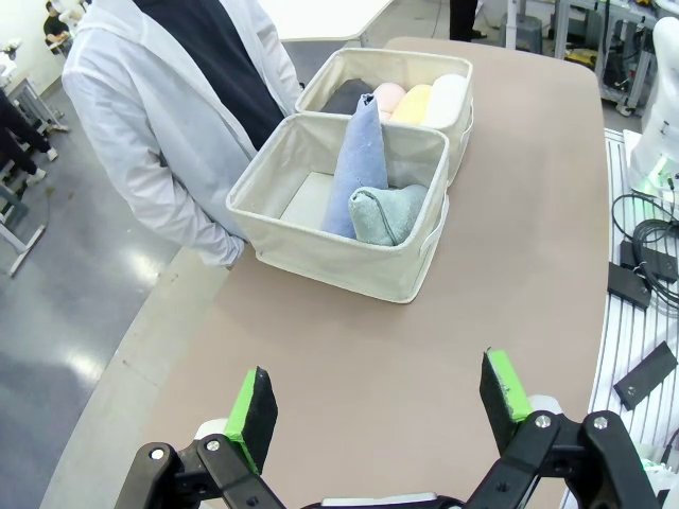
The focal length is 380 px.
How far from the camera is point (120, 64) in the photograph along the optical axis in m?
0.48

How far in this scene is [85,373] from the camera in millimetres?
1584

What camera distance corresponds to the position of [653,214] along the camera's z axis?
0.68m

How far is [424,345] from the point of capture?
0.51 m

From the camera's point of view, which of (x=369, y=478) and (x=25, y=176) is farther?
(x=25, y=176)

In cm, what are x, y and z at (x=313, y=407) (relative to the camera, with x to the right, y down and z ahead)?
(-3.4, 20.0, 49.3)

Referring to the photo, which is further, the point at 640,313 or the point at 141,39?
the point at 640,313

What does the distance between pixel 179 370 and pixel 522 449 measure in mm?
577

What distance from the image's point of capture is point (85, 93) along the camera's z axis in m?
0.48

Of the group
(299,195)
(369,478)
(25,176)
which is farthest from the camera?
(25,176)

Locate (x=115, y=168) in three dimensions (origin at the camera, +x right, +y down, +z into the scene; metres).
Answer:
(-0.394, -0.161, 0.585)

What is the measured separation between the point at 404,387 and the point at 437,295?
0.14 m

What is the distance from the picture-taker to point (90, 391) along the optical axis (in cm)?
152.3

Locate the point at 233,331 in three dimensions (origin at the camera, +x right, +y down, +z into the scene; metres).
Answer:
(-0.163, 0.112, 0.576)

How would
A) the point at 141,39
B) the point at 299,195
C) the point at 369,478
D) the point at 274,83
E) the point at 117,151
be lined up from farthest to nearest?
the point at 274,83, the point at 299,195, the point at 117,151, the point at 141,39, the point at 369,478

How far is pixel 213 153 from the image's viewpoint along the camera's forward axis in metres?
0.68

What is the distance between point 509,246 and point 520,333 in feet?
0.48

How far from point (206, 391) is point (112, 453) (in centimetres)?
128.5

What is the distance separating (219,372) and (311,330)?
156 mm

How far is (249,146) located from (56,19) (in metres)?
4.72

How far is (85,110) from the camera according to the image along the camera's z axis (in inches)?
19.54

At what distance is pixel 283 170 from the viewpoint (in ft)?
2.16

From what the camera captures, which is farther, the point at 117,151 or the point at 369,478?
the point at 117,151
